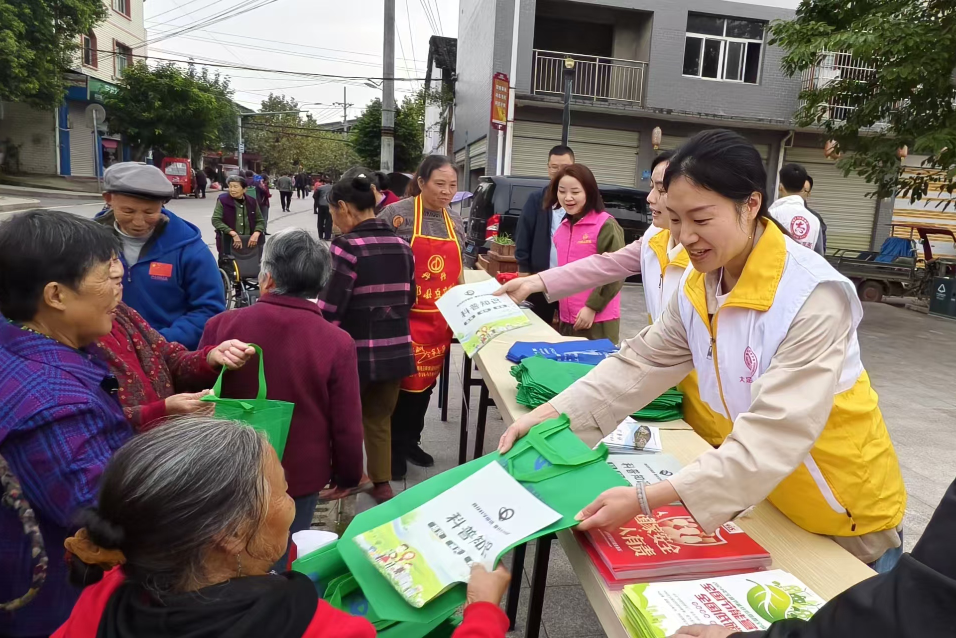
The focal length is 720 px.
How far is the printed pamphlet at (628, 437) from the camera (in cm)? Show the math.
Opposite edges: (601, 441), (661, 441)
Physical span ≈ 18.1 cm
Span in the image = 661 - 601 = 60 px
Depth = focal length × physical span / span in the image = 720 × 18.1 / 60 = 217.2 cm
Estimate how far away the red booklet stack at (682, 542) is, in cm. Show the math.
Opposite edges: (593, 560), (759, 543)
Physical span ≈ 34.2 cm
Span in the image = √((759 - 593)² + (560 - 543)²) = 167 px
Depth = focal length × physical span / span in the image = 720 × 34.2 / 167 = 147.4 cm
